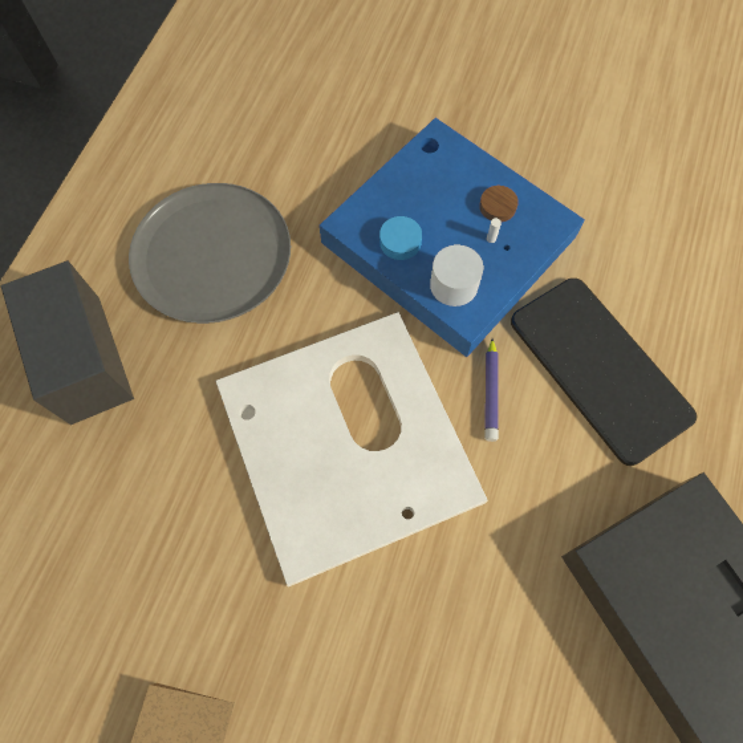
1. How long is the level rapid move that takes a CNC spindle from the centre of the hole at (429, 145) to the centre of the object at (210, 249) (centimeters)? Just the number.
21.0
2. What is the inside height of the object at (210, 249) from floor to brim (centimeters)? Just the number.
0.8
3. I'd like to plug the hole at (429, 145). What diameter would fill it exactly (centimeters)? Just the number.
1.7
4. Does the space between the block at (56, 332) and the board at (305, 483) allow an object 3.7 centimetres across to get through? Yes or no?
Yes.
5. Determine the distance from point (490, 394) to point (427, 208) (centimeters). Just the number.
16.6
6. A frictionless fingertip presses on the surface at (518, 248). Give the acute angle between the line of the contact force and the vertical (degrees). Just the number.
0
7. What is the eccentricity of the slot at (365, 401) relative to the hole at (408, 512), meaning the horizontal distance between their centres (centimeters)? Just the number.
9.1
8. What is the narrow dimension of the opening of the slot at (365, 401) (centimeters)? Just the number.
4.0
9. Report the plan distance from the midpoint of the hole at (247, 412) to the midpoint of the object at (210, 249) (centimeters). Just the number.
15.2
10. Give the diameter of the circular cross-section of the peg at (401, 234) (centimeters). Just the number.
3.4
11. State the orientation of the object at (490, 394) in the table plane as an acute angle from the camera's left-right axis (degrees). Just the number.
86
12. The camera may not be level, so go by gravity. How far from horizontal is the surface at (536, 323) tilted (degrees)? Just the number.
0
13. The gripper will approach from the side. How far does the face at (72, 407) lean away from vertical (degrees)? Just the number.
0
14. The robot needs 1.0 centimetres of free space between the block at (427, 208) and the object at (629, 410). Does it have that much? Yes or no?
No.
